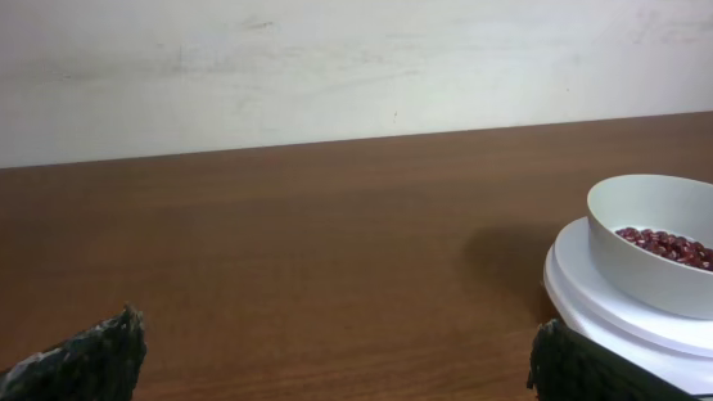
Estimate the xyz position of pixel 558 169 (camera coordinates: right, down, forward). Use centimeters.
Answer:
(25.3, -4.0, 52.9)

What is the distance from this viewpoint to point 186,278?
0.376 meters

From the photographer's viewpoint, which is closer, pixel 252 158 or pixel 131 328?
pixel 131 328

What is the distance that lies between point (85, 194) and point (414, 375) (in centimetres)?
46.6

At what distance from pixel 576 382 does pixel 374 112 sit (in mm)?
558

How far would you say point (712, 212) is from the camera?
1.020 ft

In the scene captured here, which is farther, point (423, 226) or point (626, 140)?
point (626, 140)

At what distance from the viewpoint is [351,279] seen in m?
0.368

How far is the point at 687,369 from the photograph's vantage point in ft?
0.834

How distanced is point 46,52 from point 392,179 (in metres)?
0.479

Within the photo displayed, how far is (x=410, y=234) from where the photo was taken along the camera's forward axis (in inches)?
16.60

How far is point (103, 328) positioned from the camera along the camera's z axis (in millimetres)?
80

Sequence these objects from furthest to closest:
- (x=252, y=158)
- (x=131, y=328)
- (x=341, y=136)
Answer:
(x=341, y=136)
(x=252, y=158)
(x=131, y=328)

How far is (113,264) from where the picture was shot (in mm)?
396

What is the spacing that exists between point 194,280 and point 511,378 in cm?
27.0

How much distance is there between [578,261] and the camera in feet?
1.026

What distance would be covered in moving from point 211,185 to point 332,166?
0.158 m

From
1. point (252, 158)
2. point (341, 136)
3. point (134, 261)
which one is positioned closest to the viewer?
point (134, 261)

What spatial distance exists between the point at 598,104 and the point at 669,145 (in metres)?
0.118

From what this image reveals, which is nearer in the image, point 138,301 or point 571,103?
point 138,301

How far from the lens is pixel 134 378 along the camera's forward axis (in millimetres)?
90

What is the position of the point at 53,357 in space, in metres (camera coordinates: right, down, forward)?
(-0.051, 0.027, 0.069)

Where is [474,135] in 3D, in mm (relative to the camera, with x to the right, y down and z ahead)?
(177, -98, 632)
